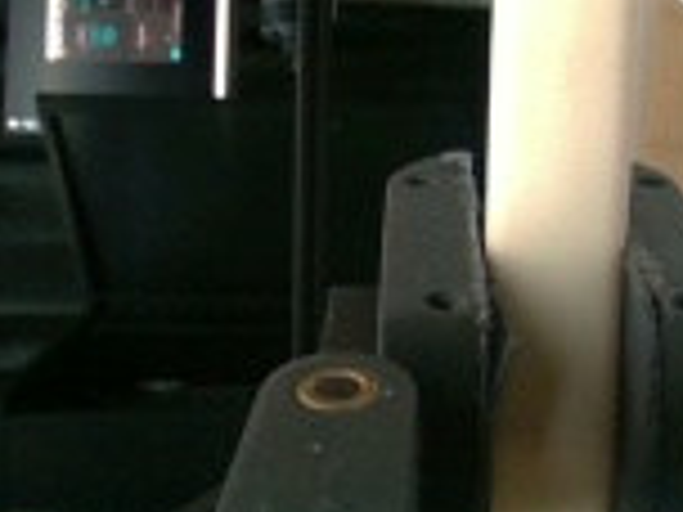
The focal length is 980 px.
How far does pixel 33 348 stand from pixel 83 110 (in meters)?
0.623

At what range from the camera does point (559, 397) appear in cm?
8.4

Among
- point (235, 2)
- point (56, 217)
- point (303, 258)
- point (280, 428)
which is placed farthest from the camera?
point (56, 217)

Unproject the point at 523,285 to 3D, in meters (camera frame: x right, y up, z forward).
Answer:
(0.016, -0.003, 0.084)

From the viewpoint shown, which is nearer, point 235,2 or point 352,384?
point 352,384

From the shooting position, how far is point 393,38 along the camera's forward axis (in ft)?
5.411

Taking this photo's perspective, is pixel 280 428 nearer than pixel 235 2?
Yes

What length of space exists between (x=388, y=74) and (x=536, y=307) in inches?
63.11

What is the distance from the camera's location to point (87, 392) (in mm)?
1644

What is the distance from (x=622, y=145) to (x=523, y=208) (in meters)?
0.010

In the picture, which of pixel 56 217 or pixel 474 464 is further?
pixel 56 217

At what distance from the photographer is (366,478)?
0.064m

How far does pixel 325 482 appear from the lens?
0.209ft

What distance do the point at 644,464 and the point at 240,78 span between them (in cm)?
149.9

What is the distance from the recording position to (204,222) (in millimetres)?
1538

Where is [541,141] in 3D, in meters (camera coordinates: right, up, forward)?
(0.017, 0.010, 0.082)

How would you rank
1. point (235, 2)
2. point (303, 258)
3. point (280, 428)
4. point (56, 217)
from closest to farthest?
1. point (280, 428)
2. point (303, 258)
3. point (235, 2)
4. point (56, 217)

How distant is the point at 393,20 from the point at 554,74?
63.58 inches

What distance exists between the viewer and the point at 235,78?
153.6 cm

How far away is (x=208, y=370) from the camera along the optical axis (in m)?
1.629

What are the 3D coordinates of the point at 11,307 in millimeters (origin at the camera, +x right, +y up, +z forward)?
(-609, -92, 1902)

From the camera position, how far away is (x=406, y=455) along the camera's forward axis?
66mm
